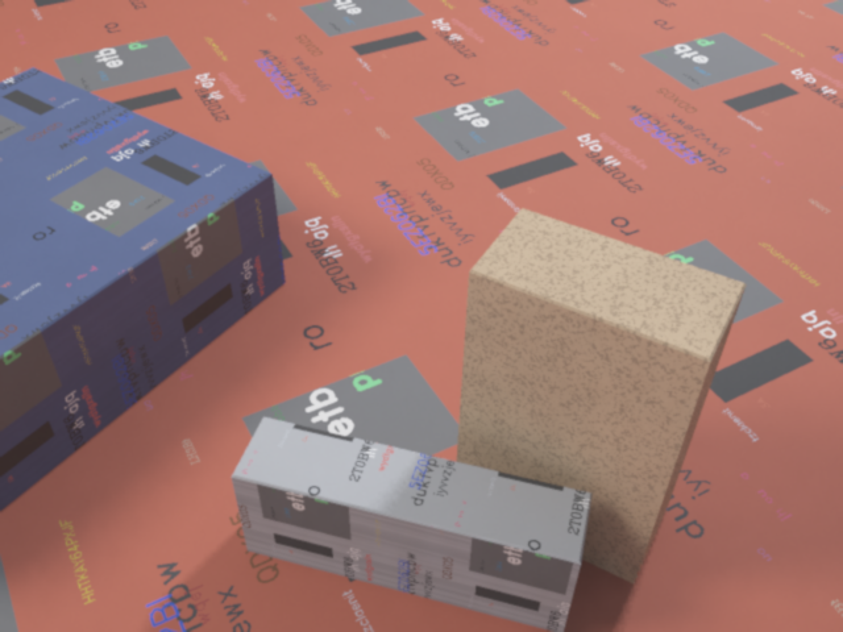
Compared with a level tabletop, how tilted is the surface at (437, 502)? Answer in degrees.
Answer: Approximately 0 degrees
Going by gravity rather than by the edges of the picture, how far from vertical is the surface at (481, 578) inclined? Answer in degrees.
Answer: Approximately 0 degrees
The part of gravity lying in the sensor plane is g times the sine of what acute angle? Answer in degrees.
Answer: Approximately 47 degrees
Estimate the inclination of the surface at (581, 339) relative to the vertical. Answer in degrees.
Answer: Approximately 0 degrees
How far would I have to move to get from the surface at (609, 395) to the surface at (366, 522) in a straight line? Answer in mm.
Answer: Approximately 100 mm
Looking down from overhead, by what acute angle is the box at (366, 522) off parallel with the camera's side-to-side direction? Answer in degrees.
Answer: Approximately 16 degrees
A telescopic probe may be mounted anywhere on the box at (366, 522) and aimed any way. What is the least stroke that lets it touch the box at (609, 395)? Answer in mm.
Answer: Approximately 4 mm
